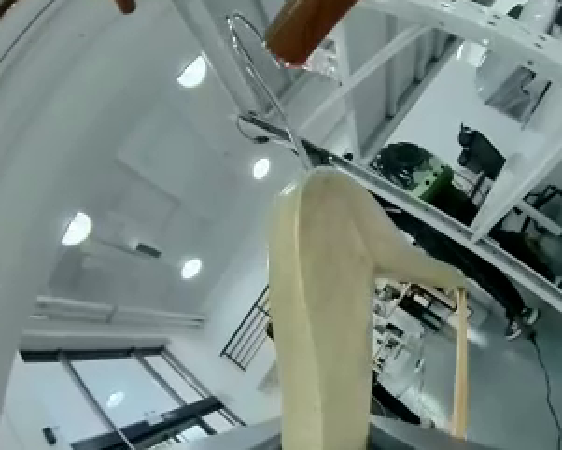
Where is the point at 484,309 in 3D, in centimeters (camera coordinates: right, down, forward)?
(177.1, 71.0, 199.7)

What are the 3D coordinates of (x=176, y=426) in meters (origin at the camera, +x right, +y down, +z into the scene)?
(-1.709, 2.954, 3.624)

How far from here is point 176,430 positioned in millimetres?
3543

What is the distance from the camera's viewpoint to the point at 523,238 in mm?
1353

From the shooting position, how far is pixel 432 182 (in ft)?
4.245

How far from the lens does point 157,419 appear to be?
3510mm

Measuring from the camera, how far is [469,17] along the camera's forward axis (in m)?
0.249

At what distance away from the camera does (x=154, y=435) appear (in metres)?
3.196

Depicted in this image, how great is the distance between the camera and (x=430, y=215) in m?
0.749

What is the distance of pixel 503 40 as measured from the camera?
0.771ft

